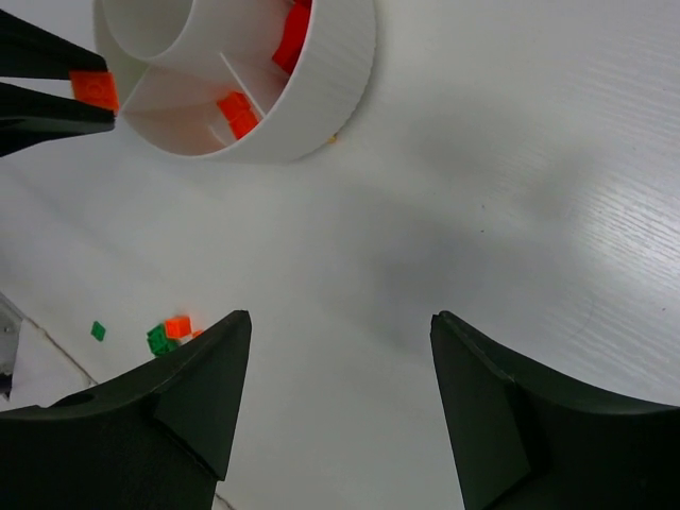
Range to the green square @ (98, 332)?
0.431 meters
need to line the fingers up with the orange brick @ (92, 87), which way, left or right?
left
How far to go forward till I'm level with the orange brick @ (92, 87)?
0.090 meters
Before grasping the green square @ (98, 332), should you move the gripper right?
no
